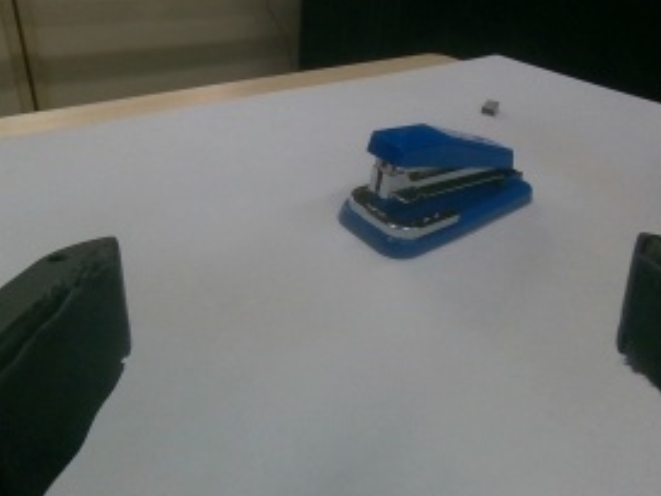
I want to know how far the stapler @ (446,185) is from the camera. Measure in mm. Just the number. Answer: 312
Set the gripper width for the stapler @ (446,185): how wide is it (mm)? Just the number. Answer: 70
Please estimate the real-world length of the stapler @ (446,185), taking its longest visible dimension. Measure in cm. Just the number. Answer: 11.0
